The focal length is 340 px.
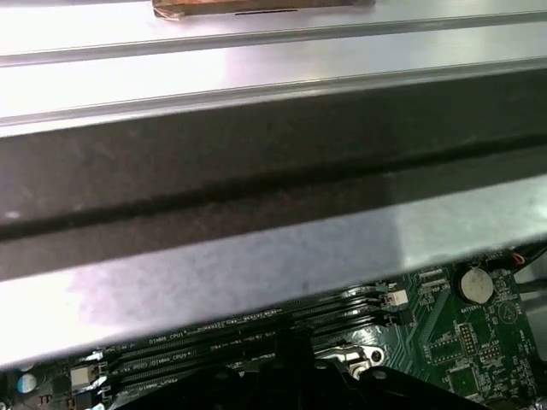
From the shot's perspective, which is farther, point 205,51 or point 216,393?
point 205,51

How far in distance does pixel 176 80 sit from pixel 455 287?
209 mm

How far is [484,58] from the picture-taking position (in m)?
0.249

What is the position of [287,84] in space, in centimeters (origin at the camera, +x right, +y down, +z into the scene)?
(1.0, -8.3, 22.3)

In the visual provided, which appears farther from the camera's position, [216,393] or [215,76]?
[215,76]

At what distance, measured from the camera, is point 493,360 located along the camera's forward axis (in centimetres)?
18.8

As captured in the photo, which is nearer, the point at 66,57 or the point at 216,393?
the point at 216,393

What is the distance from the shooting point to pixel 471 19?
0.253m

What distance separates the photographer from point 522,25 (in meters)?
0.258

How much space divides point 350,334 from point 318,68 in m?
0.170

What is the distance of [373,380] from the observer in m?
0.096

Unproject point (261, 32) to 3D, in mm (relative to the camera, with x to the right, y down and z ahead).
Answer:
(-7, -120, 229)

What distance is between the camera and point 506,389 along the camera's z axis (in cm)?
18.6

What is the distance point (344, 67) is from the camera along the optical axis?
0.232 metres

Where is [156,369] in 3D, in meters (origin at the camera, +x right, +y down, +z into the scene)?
(-0.056, 0.077, 0.162)

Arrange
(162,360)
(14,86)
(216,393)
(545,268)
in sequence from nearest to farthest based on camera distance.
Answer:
(216,393) → (162,360) → (14,86) → (545,268)

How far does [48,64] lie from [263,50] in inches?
5.26

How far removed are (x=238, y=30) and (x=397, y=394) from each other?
226mm

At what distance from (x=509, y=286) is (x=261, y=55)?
0.693ft

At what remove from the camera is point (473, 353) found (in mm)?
187

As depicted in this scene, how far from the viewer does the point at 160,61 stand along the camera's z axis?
0.214 metres

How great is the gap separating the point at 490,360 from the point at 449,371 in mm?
26

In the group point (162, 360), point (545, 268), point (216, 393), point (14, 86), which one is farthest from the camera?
point (545, 268)
